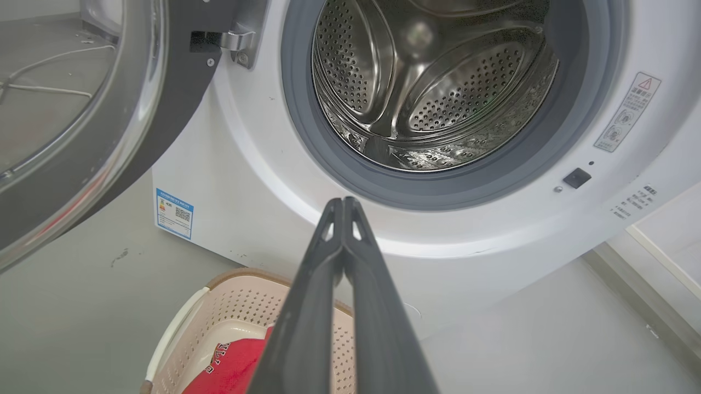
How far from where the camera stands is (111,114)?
0.169 metres

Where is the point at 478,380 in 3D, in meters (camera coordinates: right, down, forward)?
(0.308, 0.447, 0.622)

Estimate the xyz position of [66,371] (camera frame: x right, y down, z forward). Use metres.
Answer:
(-0.395, 0.255, 0.356)

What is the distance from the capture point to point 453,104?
26.81 inches

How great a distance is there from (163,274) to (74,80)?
0.419 metres

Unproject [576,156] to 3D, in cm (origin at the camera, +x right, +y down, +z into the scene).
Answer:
(26.5, -3.9, 30.6)

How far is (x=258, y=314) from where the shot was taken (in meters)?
0.475

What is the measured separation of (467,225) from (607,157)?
0.180 meters

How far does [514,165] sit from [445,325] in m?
0.363

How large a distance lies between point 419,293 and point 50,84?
20.70 inches

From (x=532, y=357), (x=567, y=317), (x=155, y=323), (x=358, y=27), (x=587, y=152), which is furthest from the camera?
(x=567, y=317)

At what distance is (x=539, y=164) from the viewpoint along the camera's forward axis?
1.039ft

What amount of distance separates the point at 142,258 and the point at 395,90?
0.651 m

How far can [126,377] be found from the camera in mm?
383

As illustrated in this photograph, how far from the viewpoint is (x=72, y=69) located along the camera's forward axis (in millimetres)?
180

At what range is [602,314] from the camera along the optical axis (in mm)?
1037

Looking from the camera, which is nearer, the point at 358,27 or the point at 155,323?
the point at 155,323

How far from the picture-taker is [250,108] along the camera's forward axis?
13.68 inches

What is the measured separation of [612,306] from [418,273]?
49.79 inches

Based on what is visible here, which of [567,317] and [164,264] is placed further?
[567,317]

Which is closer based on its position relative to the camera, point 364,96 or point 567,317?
point 364,96

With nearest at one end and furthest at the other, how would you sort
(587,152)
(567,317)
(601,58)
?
(601,58)
(587,152)
(567,317)

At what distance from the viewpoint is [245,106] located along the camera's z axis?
0.347 m
